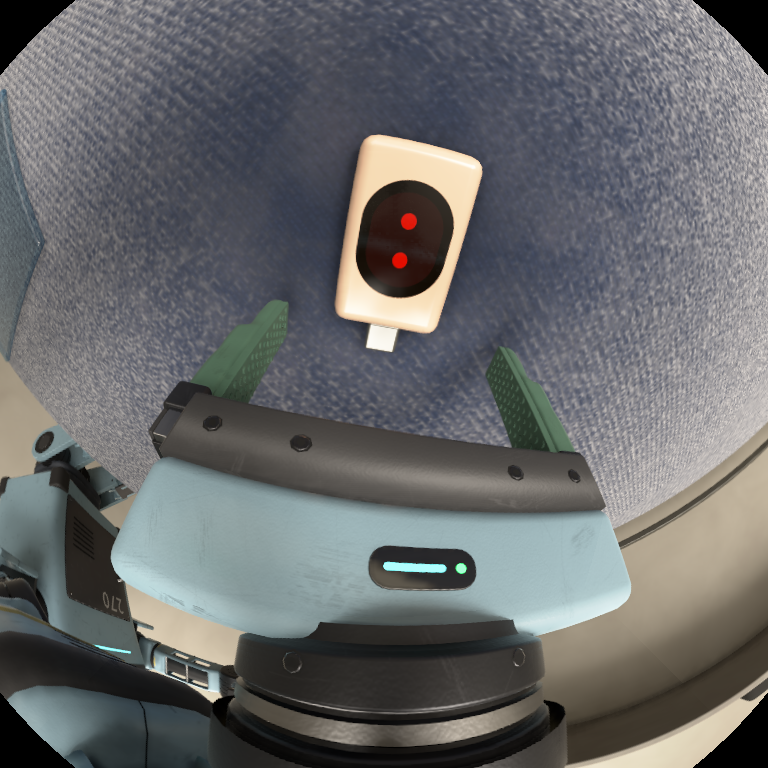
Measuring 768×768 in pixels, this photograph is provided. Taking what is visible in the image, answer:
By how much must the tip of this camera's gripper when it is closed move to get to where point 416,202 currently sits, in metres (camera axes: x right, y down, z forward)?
(0.009, -0.053, -0.043)

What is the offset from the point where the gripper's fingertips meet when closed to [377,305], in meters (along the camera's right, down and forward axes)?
(-0.008, -0.014, -0.012)

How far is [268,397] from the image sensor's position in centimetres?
19.6

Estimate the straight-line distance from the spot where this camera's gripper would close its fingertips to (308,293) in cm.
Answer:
5.2

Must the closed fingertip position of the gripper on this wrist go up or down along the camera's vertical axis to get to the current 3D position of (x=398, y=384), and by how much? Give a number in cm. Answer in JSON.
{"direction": "down", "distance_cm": 2.4}

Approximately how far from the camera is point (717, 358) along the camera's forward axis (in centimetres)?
15.5

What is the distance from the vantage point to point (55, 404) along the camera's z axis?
22.3 centimetres

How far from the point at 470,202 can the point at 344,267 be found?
0.210 feet

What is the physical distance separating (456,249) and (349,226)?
49 millimetres

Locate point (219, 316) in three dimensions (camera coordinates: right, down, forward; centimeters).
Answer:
(-9.9, -4.1, 15.7)

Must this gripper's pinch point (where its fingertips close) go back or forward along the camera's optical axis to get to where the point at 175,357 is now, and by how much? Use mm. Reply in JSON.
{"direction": "forward", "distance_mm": 25}

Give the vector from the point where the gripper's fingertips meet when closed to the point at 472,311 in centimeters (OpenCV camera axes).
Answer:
(4.3, -1.6, 0.2)

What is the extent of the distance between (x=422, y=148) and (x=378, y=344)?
9.9cm

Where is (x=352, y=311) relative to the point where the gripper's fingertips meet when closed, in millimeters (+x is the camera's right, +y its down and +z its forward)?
(-20, -12, -10)

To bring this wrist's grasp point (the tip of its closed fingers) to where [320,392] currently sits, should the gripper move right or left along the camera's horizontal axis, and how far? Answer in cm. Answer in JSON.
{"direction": "left", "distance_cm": 4.7}

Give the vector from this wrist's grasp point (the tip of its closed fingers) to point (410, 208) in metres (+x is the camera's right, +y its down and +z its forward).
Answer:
(0.006, -0.051, -0.041)

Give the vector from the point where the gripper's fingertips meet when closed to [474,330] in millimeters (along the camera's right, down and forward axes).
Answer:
(46, -7, 9)

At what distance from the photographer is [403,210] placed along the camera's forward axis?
4.35 inches

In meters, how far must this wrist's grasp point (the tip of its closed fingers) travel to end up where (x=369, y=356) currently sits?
0.027

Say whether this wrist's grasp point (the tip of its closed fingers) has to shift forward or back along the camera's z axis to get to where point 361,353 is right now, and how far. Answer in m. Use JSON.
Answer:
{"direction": "forward", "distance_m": 0.021}
